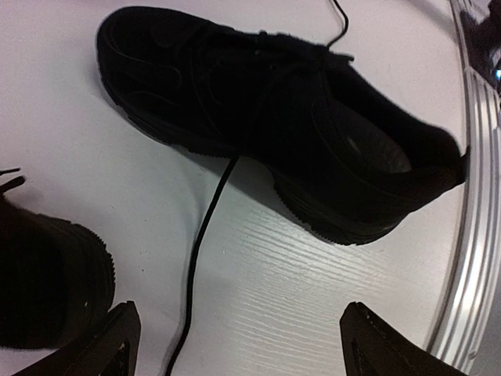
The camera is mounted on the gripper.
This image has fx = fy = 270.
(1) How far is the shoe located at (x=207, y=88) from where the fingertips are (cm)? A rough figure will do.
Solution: 12
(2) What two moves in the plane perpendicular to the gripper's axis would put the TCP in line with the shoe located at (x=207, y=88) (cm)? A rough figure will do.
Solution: 2 to the left; 7 up
